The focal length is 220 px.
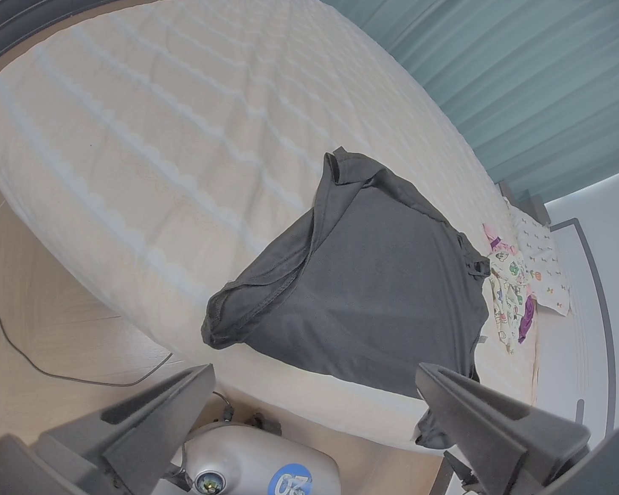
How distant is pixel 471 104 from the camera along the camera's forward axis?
3.678 feet

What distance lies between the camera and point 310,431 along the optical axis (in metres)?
0.56

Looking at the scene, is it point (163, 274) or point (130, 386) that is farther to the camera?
point (130, 386)

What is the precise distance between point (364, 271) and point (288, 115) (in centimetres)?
26.2

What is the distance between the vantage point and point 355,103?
0.45 meters

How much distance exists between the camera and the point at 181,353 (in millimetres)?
185

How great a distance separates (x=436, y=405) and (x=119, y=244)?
0.25 m

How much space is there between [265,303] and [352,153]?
240mm

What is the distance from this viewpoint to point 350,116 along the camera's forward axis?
410 millimetres

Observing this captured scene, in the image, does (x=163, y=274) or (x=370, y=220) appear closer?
(x=163, y=274)

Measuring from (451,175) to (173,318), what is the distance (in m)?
0.82

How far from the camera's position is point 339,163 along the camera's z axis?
0.966ft

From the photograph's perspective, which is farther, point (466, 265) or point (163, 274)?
point (466, 265)

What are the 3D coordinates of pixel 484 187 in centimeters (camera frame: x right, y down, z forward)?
(86.9, -31.2, 90.3)

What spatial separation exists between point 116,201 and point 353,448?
0.94 meters

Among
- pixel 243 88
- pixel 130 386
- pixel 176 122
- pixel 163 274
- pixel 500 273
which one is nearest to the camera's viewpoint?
pixel 163 274

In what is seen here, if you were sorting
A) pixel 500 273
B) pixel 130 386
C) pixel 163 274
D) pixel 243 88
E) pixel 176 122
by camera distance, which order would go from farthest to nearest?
pixel 500 273 > pixel 130 386 > pixel 243 88 > pixel 176 122 > pixel 163 274

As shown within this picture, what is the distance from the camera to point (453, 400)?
0.06 m

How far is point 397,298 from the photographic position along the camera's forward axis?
0.31 meters

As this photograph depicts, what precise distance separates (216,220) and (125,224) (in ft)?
0.29

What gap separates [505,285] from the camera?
0.53 m

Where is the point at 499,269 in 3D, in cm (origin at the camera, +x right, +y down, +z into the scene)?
(57.6, 5.8, 53.7)

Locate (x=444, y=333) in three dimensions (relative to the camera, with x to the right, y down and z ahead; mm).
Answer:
(246, 154, 344)
